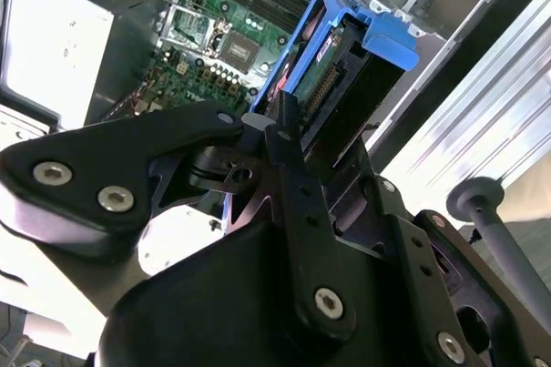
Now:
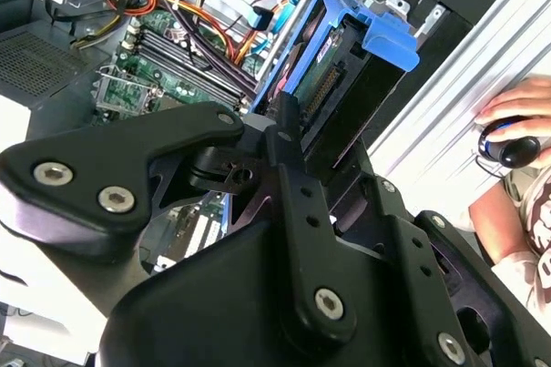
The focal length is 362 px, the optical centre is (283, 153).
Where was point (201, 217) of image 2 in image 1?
hidden
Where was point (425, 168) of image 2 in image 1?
[503, 110]
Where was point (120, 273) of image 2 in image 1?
on the gripper
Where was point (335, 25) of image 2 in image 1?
moved
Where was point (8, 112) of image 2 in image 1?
[89, 18]
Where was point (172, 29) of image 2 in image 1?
out of view
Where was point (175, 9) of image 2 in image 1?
out of view
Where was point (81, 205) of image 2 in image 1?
on the gripper
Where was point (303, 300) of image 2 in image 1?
on the gripper
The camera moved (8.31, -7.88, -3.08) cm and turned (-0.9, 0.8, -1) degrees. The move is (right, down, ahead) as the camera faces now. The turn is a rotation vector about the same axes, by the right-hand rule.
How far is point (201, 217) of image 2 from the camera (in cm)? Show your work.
Match in image 1: hidden, so can't triangulate
Depth by eye ≈ 53.2 cm
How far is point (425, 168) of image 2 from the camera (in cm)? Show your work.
Match in image 1: (503, 110)
Lens distortion: small
Without the rotation = (503, 110) rotated by (0.9, -0.8, 1) degrees = (497, 108)
Disparity in x = 497 - 425 = 72 px
Pixels from centre = 497 - 283 = 214 px
Depth = (focal length × move right - pixels from centre × move ahead) / disparity = (362 × 8.31 - 214 × (-3.08)) / 72 = (3008.22 - (-659.12)) / 72 = 3667.34 / 72 = 50.9 cm
